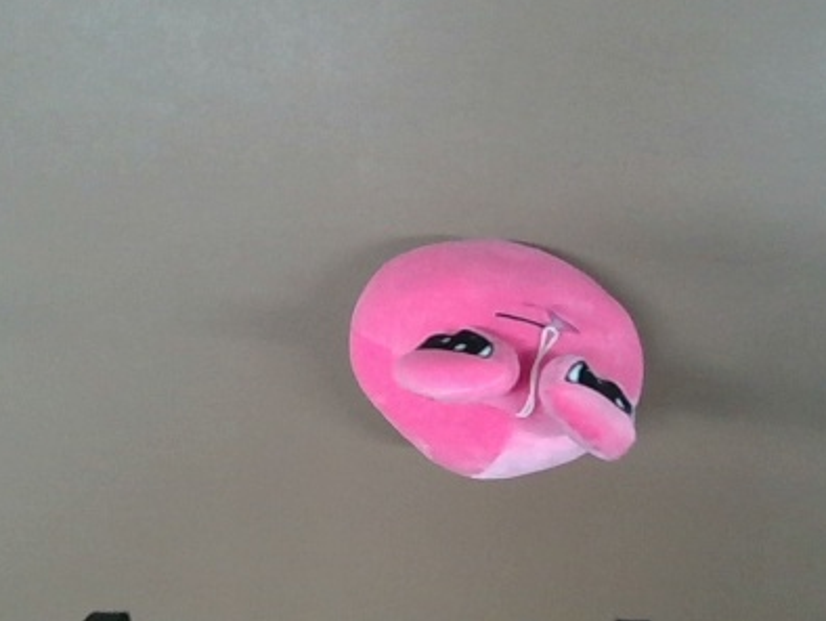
- If you rescaled a life-size picture of the ear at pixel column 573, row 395 to the real size of the pink toy, would it get bigger?
= yes
- If you push the ear toward the centre of the photo, on which side of it are you, right or left?
= right
- If the ear were nudged toward the picture's centre line, which way would it travel, left or right?
= left
- Would the ear slide through a gap that the pink toy only barely fits through?
= yes
